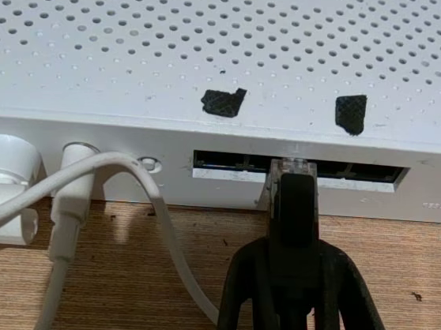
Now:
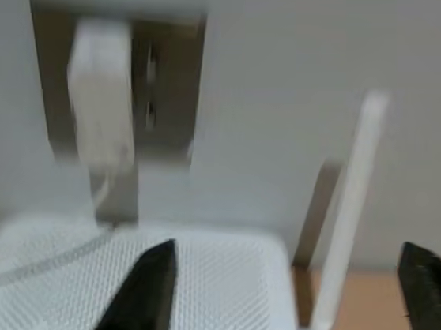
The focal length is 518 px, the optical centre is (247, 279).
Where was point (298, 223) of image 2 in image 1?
out of view
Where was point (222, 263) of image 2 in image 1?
out of view
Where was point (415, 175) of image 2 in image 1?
out of view
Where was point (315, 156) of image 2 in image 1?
out of view
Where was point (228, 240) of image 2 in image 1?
out of view
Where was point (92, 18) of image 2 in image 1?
out of view
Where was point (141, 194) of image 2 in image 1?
out of view
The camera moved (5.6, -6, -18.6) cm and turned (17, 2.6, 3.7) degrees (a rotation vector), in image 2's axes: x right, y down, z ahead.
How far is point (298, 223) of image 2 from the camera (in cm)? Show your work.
Match in image 1: out of view, so can't triangulate
Depth ≈ 43.2 cm
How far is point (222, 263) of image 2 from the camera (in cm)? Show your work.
Match in image 1: out of view, so can't triangulate
Depth ≈ 38.3 cm
